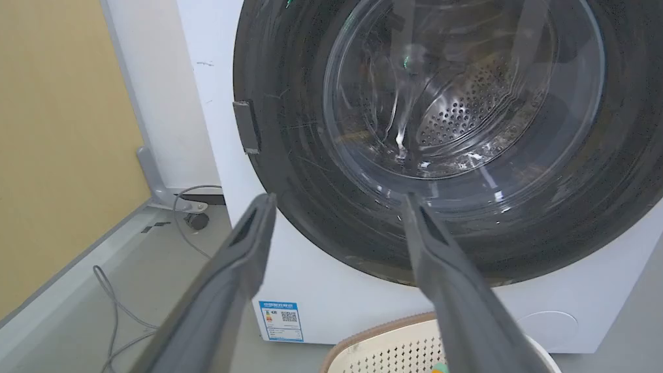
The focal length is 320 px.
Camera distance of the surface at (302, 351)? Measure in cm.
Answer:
About 63.8 cm
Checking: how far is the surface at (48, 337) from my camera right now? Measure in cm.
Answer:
About 72.6 cm
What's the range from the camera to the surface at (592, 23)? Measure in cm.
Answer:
About 29.8 cm
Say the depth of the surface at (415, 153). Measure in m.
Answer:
About 0.437 m
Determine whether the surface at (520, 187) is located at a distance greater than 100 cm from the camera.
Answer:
No
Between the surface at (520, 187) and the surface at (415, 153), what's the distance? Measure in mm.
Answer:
About 142 mm
